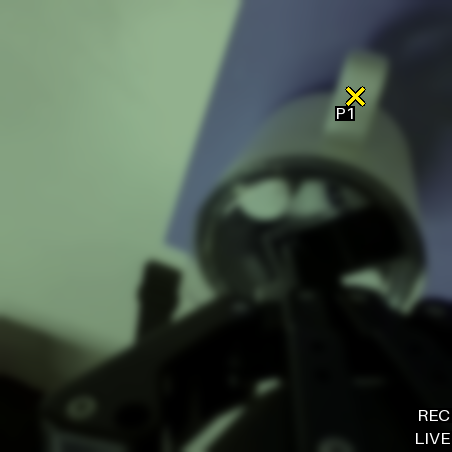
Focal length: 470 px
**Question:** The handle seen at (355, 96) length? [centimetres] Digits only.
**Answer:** 3.4

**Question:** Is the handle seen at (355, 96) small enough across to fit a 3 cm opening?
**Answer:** yep

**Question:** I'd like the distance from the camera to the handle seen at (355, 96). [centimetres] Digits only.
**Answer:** 16.0

